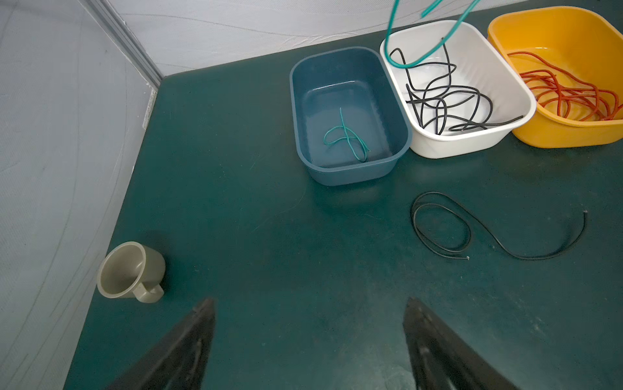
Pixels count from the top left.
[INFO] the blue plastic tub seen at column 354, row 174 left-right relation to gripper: Right
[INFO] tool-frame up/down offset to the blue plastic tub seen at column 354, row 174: Down 0.035 m
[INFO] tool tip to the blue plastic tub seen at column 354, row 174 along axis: 0.223 m
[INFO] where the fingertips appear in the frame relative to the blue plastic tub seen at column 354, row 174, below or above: Below
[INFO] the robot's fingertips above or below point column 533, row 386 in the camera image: Above
